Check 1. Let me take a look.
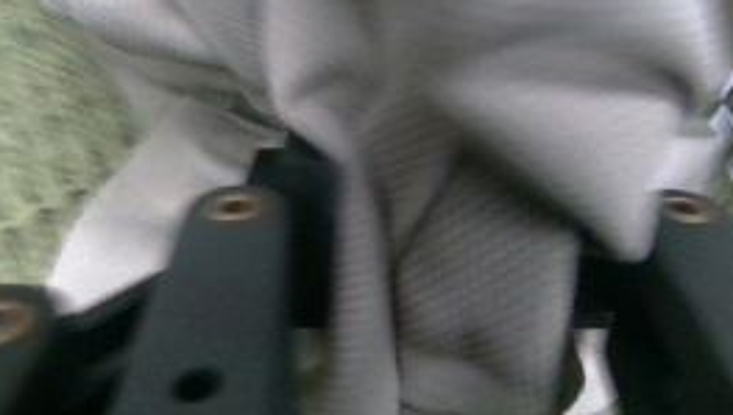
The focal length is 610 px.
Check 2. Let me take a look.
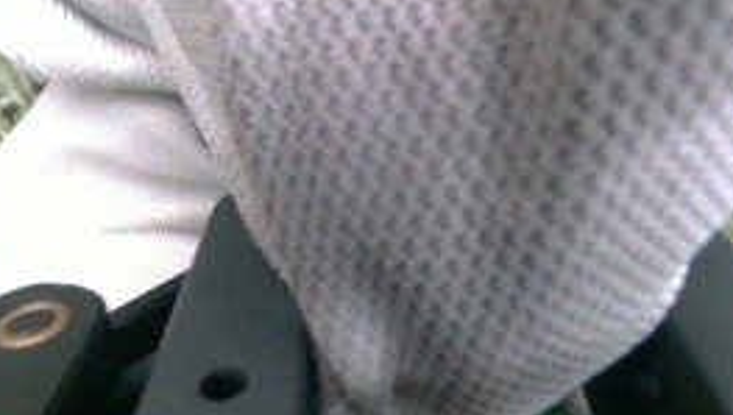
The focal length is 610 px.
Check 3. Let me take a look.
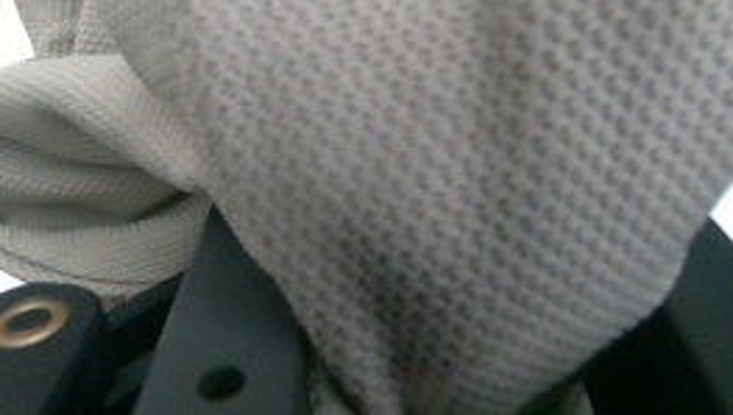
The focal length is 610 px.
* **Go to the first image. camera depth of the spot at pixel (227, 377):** 0.057 m
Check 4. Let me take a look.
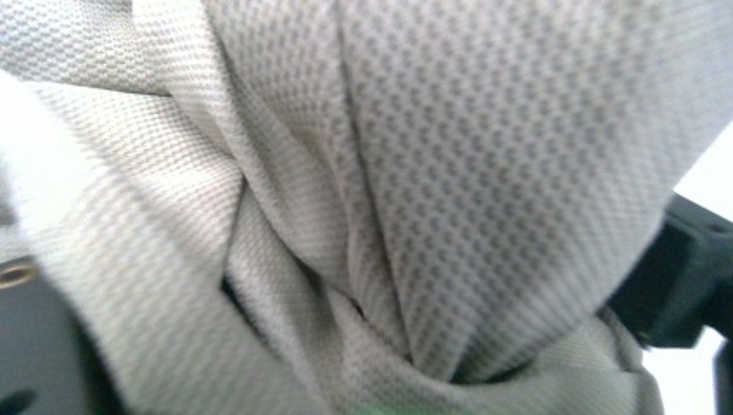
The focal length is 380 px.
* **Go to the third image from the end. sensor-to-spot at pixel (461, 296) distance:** 0.063 m
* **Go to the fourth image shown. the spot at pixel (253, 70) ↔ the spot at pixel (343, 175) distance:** 0.023 m
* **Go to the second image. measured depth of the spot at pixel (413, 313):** 0.065 m
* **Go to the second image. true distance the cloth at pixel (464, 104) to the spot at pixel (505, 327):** 0.024 m
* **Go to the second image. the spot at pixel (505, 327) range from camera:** 0.064 m
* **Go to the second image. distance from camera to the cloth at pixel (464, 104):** 0.056 m
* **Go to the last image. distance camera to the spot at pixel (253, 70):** 0.061 m
